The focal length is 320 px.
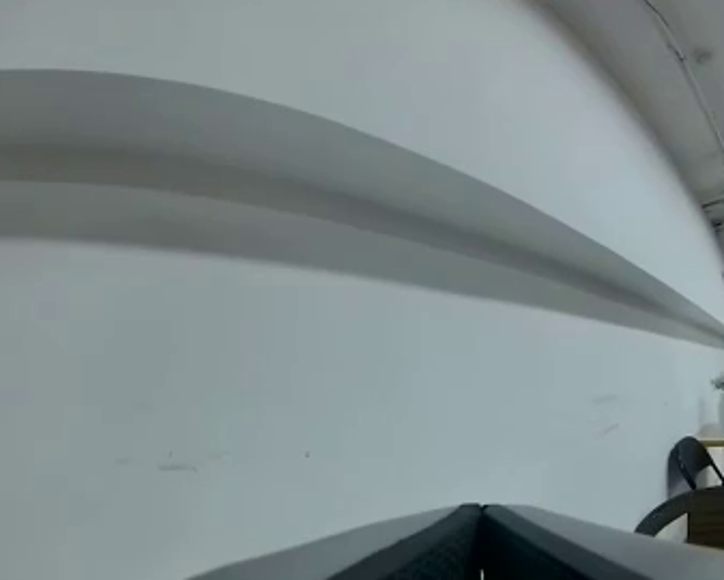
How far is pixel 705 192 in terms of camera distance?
7.275 ft

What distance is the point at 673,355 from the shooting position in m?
1.14

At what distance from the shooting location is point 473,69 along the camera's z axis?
68.3 cm

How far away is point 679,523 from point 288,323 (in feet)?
4.64

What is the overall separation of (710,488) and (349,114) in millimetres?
1466

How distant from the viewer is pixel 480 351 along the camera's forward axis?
0.64 meters

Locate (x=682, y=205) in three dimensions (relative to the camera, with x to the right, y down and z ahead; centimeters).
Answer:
(220.2, -75.7, 160.7)

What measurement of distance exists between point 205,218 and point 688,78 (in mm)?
2747

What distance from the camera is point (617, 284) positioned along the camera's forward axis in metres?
0.96

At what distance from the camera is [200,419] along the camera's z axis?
0.43m

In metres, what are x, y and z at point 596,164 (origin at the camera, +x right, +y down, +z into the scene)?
(0.721, -0.454, 0.867)

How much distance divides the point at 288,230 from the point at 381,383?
11.56 inches

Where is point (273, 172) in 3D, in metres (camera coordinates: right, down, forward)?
(-0.152, -0.195, 0.570)

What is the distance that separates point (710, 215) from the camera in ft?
8.19

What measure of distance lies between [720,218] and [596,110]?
364.8 centimetres

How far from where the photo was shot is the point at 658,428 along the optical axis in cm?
87.6

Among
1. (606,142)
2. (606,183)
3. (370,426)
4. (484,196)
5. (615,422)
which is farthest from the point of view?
(606,142)

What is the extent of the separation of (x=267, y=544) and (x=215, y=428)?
0.573ft

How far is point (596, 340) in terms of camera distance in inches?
32.90

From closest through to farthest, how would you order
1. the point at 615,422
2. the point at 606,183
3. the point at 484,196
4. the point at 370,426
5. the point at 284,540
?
1. the point at 284,540
2. the point at 370,426
3. the point at 484,196
4. the point at 615,422
5. the point at 606,183

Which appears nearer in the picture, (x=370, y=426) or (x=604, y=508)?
(x=370, y=426)

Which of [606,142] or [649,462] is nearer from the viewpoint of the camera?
[649,462]

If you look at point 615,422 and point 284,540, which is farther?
point 615,422
